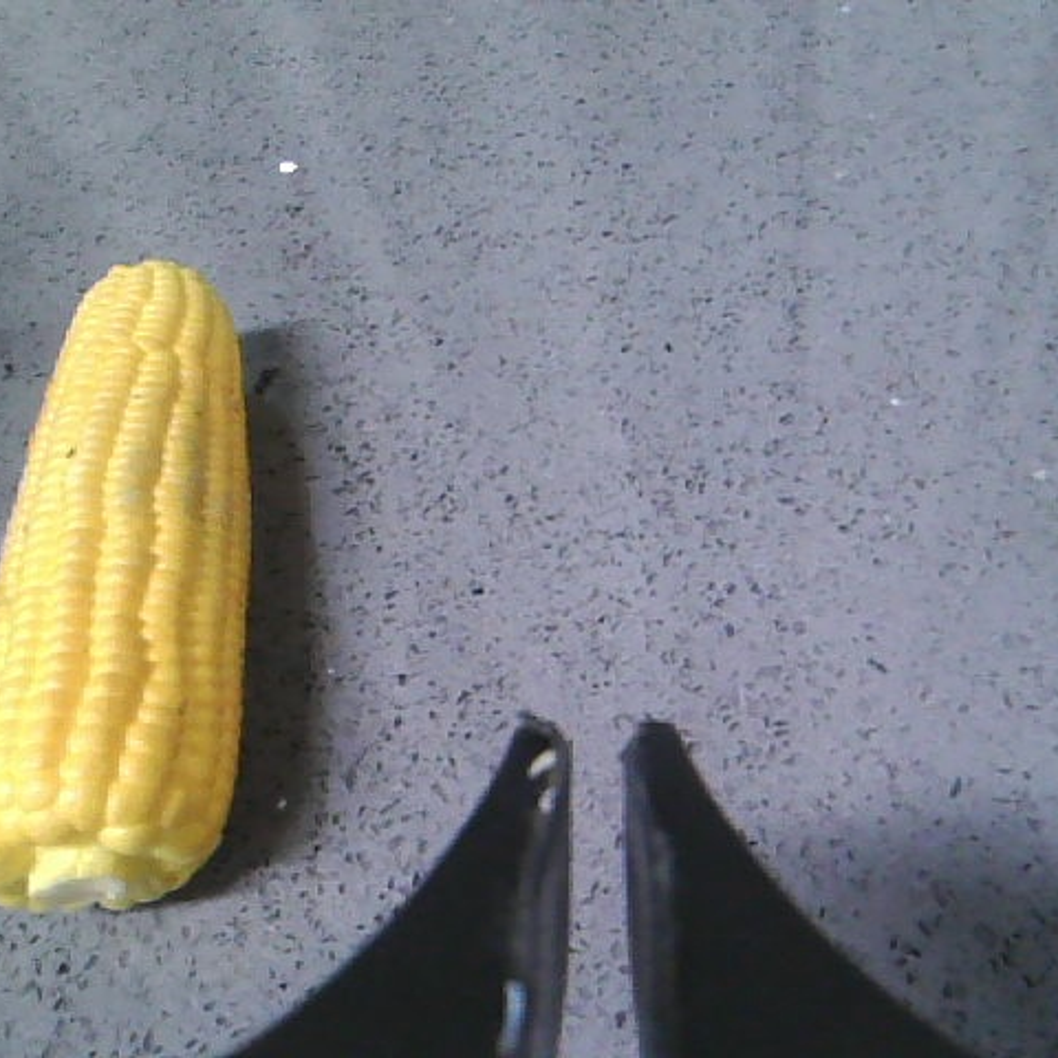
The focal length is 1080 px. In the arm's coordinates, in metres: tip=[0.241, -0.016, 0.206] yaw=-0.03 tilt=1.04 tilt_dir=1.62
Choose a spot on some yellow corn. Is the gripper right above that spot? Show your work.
Yellow corn: pixel (93, 748)
Spot straight below the gripper: (676, 1020)
Error right in the image: about -0.092 m
Error up in the image: about 0.037 m
Image right, in the arm's axes = (cos(yaw), sin(yaw)) = (cos(-0.03), sin(-0.03)) = (1.000, -0.030)
Image up, in the arm's axes = (-sin(yaw), cos(yaw)) = (0.030, 1.000)
Move = error right * image right + error up * image up = -0.092 * (1.000, -0.030) + 0.037 * (0.030, 1.000) = (-0.091, 0.040) m
New position = tip + move = (0.241, -0.016) + (-0.091, 0.040) = (0.150, 0.024) m
Distance to move = sqrt((-0.091)^2 + 0.040^2) = 0.099 m
Lined up (within 0.02 m)? 0.099 >= 0.02, so no
